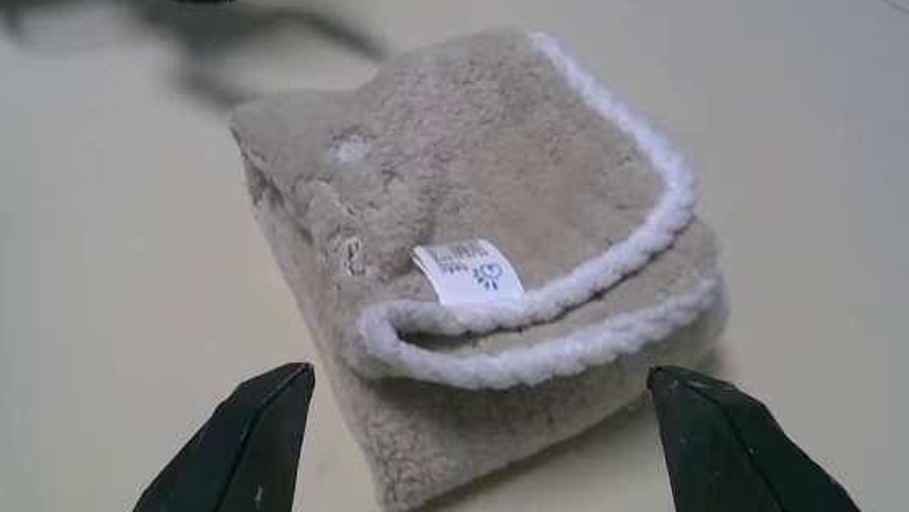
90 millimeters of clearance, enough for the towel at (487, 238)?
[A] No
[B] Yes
[A]

